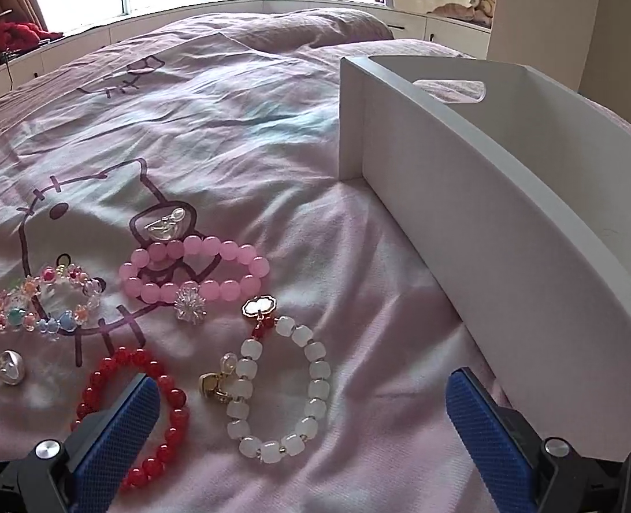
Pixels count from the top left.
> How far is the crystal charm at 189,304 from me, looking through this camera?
18.3 cm
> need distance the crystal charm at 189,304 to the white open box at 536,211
16.8 cm
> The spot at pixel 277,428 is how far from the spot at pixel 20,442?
13.9 cm
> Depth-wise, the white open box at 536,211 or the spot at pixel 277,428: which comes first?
the white open box at 536,211
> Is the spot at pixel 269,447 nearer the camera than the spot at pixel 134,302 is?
yep
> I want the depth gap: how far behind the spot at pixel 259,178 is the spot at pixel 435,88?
20.8 cm
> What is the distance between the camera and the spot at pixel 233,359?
16.8 cm
